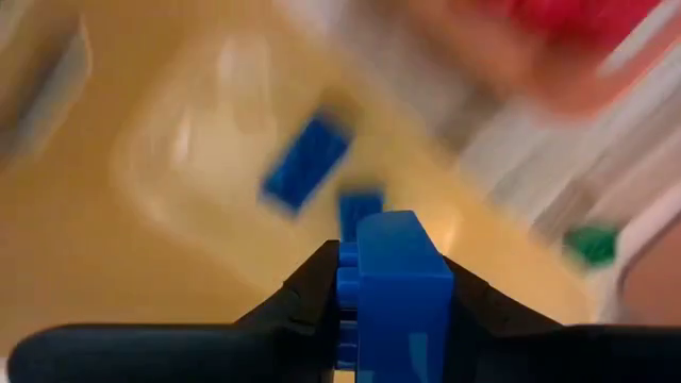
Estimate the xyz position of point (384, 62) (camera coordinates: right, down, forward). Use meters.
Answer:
(0.027, -0.088, 0.229)

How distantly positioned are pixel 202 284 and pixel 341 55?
6.98 inches

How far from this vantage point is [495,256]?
1.007 feet

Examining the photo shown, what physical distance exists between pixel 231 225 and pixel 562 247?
28.7 centimetres

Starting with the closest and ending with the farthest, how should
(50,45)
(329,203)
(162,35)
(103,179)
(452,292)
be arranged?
(452,292) < (50,45) < (162,35) < (103,179) < (329,203)

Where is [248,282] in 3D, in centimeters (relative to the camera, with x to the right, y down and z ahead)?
(-7.2, 6.7, 26.1)

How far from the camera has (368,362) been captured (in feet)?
0.244

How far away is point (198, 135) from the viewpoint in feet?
0.740

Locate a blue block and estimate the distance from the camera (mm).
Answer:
(393, 289), 70 mm

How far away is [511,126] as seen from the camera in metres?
0.259

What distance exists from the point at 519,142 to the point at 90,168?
29.5cm

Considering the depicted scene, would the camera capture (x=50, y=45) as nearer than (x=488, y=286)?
No

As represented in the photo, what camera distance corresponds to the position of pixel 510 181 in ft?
0.915

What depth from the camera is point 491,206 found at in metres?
0.286

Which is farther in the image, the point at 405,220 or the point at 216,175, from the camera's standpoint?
the point at 216,175

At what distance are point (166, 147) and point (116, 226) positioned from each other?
2.26 inches

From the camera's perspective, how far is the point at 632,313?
351 mm

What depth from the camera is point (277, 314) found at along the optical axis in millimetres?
60
